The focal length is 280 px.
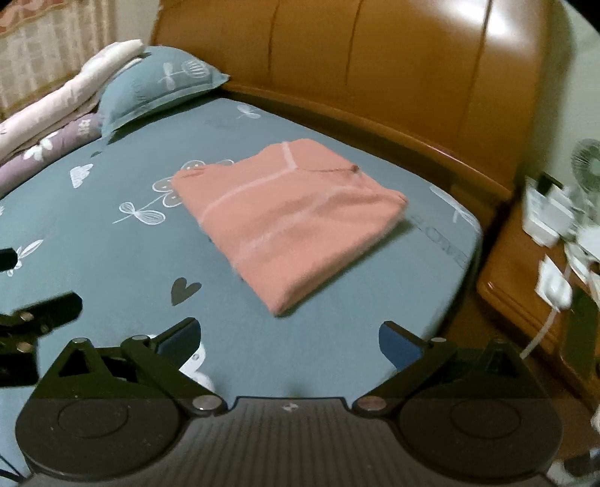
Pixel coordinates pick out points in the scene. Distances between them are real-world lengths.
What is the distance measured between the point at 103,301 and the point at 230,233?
19.2 centimetres

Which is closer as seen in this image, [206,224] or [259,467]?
[259,467]

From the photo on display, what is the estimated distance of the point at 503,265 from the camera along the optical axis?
286 millimetres

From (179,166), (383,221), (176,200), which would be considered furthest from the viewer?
(179,166)

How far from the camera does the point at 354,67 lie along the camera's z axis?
18.03 inches

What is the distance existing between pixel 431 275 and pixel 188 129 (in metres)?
0.66

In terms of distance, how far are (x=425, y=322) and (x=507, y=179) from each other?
0.29 meters

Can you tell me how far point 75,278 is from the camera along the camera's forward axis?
318 mm

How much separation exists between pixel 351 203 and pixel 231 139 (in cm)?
38.6

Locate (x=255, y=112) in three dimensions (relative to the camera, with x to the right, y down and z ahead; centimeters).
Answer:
(-10.0, -39.9, 69.4)

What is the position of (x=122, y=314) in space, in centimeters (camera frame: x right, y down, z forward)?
(-20.2, 7.0, 28.3)

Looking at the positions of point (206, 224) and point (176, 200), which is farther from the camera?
point (176, 200)

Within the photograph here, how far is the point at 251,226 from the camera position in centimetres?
30.7

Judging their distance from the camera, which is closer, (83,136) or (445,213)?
(445,213)

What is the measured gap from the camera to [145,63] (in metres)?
0.66

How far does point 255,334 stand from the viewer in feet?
0.89

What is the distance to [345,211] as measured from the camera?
0.33 meters

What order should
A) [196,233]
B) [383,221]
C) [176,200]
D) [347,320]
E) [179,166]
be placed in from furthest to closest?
[179,166], [176,200], [196,233], [383,221], [347,320]

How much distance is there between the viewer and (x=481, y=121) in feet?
1.08

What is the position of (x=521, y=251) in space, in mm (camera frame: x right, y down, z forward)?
(333, -8, 300)

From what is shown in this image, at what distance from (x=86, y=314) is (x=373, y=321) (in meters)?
0.35

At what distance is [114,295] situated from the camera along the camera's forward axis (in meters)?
0.30

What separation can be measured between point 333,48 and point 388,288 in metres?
0.51
